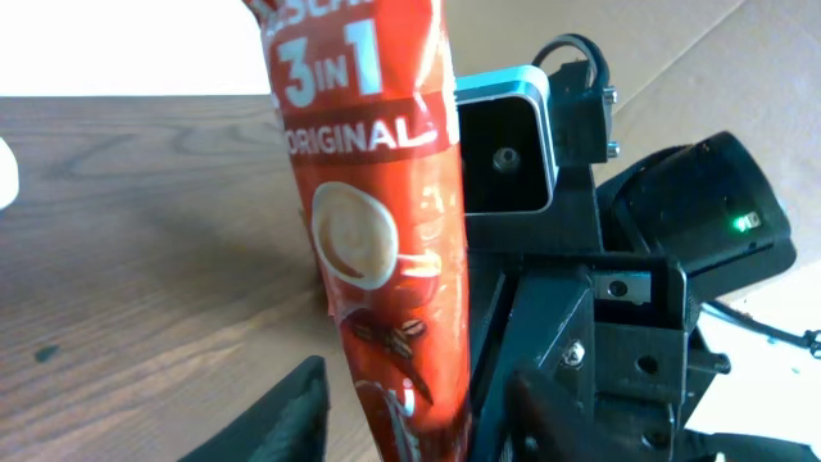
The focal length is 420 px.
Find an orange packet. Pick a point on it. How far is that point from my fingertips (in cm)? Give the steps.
Where the fingertips would meet: pixel (408, 379), depth ≈ 9.5 cm
Orange packet: pixel (357, 51), depth ≈ 5.2 cm
Ahead = object depth - fingertip depth = 5.2 - 9.5 = -4.3 cm
Right of the fingertips ≈ -0.6 cm
Down from the fingertips ≈ -5.6 cm
Straight-line distance = sqrt(ahead^2 + right^2 + down^2) = sqrt((-4.3)^2 + (-0.6)^2 + (-5.6)^2) = 7.1 cm
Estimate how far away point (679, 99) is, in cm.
78.4
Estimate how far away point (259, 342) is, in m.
0.440
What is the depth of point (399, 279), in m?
0.062
